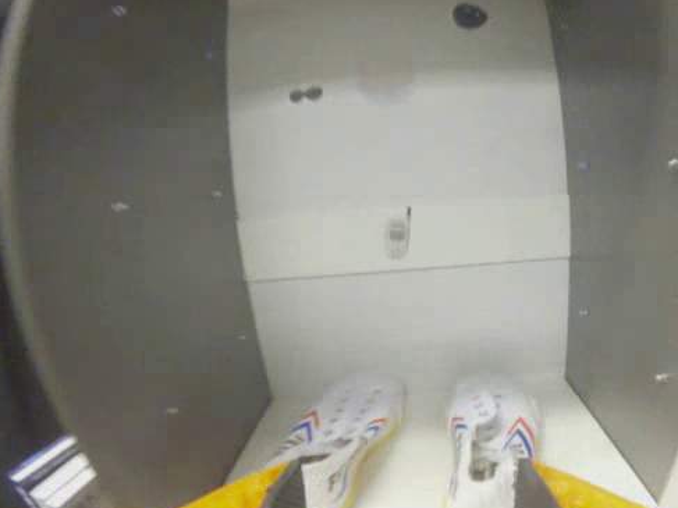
Q1. If I'm looking through this camera, how far away is the shoe cabinet seen at column 134, row 231, in inches? Just the number.
A1. 11.7

Q2. is the camera less than 5 inches away from the point at column 113, row 184
A2. no

Q3. how far away is the point at column 460, row 504 from the camera in this shot
Use inches. Just the number.
A3. 9.5

Q4. What is the distance between the camera and the point at column 266, row 290, in inches? Just the number.
A4. 19.0

Q5. Need to know if the point at column 106, row 418 is further from the camera than the point at column 139, row 100.
A5. no

Q6. Give the depth of the point at column 287, row 114 relative to the camera. Use inches. Just the number.
A6. 17.9

Q7. Is the point at column 233, row 177 out past 10 inches from the camera?
A7. yes

